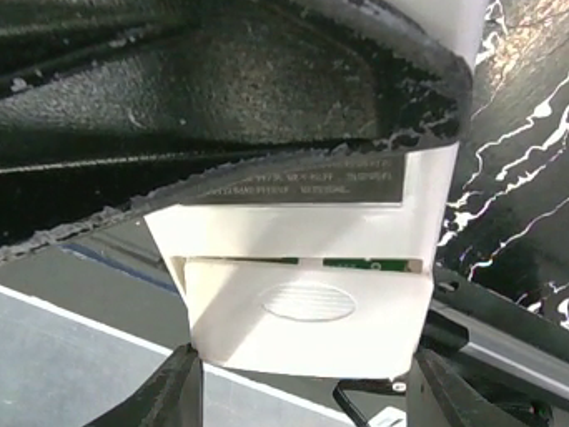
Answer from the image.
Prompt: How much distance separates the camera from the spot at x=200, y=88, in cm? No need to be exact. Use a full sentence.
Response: The image puts the spot at x=200, y=88 at a depth of 8 centimetres.

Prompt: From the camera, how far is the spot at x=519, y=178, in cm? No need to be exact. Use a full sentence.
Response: Seen from the camera, the spot at x=519, y=178 lies at a depth of 30 centimetres.

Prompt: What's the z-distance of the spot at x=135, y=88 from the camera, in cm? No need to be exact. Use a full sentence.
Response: The distance between the camera and the spot at x=135, y=88 comes out to 8 centimetres.

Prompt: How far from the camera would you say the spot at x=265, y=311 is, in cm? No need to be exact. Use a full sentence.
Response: The distance between the lens and the spot at x=265, y=311 is 13 centimetres.

